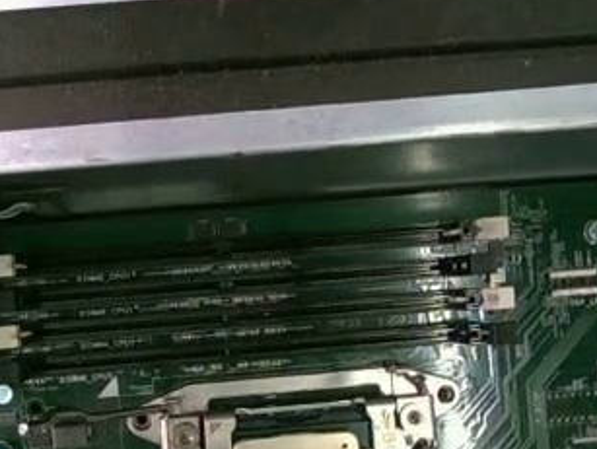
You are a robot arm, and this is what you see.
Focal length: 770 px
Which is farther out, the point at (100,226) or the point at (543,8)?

the point at (100,226)

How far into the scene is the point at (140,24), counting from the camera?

8.8 cm

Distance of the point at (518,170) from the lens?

23.2 cm

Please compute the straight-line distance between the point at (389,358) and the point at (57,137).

17.2 cm

